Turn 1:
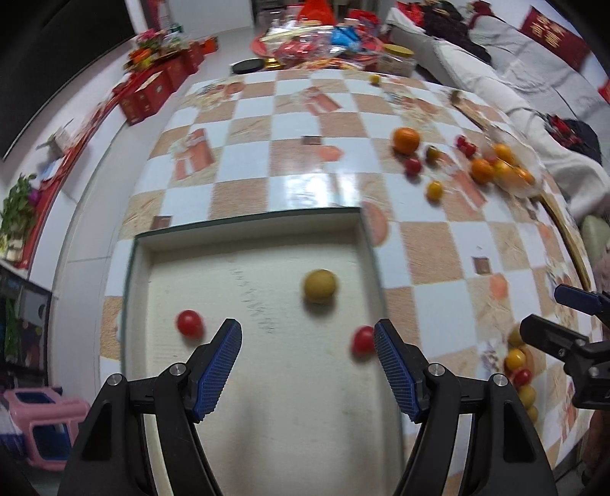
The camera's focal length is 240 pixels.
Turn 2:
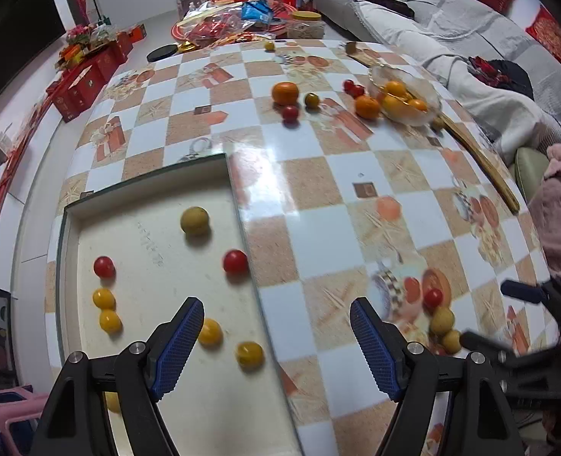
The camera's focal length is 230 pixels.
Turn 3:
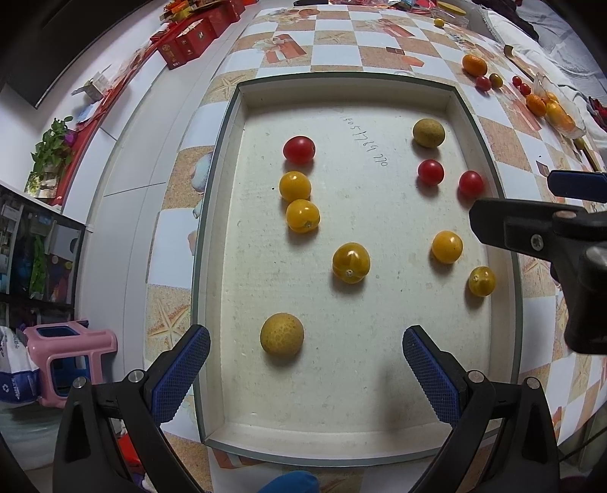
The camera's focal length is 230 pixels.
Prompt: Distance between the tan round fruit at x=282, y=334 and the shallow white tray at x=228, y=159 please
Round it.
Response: about 14 centimetres

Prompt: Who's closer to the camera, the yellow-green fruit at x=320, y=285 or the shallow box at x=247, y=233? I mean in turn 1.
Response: the yellow-green fruit

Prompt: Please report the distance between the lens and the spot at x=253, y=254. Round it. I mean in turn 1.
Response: about 20 centimetres

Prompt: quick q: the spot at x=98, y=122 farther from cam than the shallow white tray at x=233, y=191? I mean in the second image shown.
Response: yes

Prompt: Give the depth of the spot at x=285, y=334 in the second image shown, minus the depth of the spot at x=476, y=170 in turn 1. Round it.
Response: -5 centimetres

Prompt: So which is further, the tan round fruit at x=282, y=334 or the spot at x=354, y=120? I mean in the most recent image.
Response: the spot at x=354, y=120

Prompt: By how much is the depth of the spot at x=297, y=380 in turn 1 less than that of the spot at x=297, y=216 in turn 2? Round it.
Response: 7 centimetres

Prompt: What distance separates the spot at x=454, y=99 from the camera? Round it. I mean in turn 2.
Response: about 34 centimetres

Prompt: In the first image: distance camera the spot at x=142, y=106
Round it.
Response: about 117 centimetres

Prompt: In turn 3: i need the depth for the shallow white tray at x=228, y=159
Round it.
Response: about 17 centimetres

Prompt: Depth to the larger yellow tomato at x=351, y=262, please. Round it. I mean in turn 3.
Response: about 13 centimetres

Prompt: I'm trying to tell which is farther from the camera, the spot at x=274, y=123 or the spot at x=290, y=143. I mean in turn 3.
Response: the spot at x=274, y=123

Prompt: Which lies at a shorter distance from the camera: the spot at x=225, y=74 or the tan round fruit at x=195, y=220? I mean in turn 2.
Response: the tan round fruit at x=195, y=220

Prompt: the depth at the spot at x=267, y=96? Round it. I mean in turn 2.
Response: about 31 centimetres

